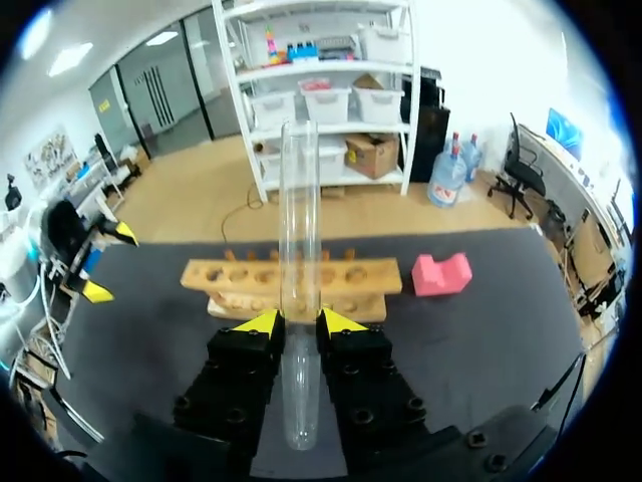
What's farther from the viewpoint: the spot at (346, 121) or the rack at (351, 276)?
=> spot at (346, 121)
Range to the spot at (136, 184)? In mm, please. Number only.
=> 2491
Distance of the spot at (378, 313) from camera < 600 mm?
=> Yes
How much distance separates the camera from the spot at (236, 257)? In mm, please. Number only.
=> 340
Say the depth of the spot at (418, 68). In mm, please. Number only.
=> 850
How far away does the spot at (223, 80) sit from the point where this was shot? In mm, please. Number only.
=> 2297
